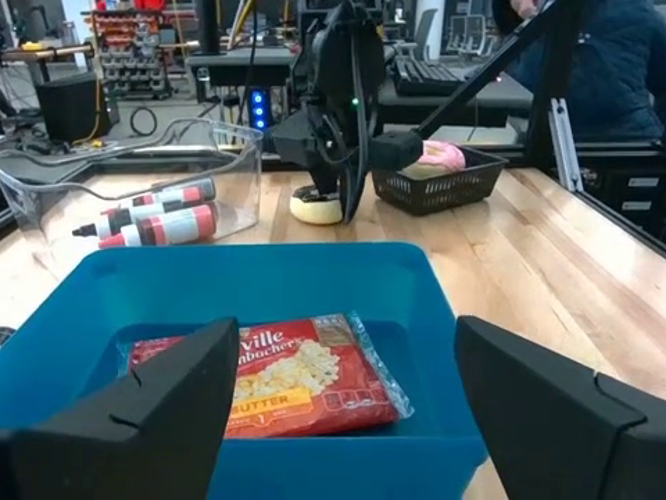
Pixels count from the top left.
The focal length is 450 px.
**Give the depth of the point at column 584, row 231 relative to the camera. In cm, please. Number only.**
52.6

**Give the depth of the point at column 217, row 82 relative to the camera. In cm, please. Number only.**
105.5

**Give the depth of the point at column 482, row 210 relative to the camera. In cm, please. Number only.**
58.3

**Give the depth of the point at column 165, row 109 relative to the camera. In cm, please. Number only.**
508.5

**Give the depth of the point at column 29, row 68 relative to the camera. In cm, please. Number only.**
383.0

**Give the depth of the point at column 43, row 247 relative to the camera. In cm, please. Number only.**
42.9

